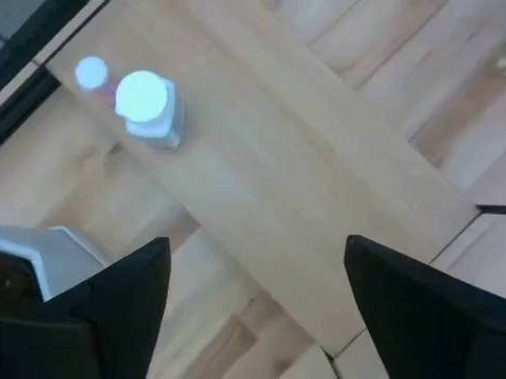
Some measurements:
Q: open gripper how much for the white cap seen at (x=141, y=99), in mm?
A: About 38 millimetres.
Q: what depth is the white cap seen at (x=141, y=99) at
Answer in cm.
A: About 25 centimetres.
